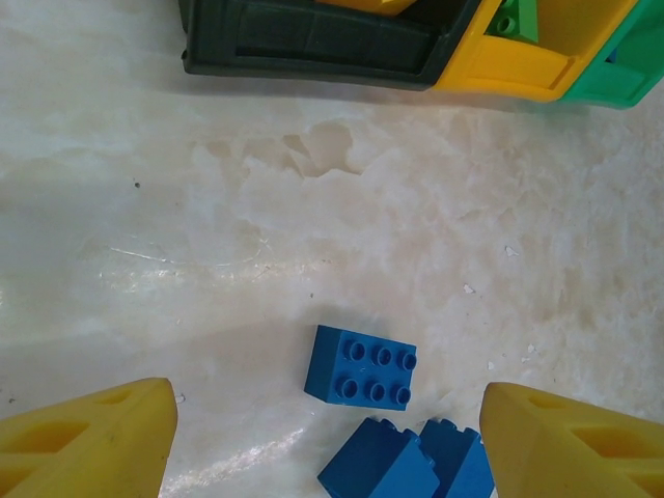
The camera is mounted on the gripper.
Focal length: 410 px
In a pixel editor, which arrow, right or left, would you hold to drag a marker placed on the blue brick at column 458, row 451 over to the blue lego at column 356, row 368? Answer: Left
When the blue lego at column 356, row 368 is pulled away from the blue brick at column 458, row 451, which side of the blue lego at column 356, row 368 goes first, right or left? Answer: Left
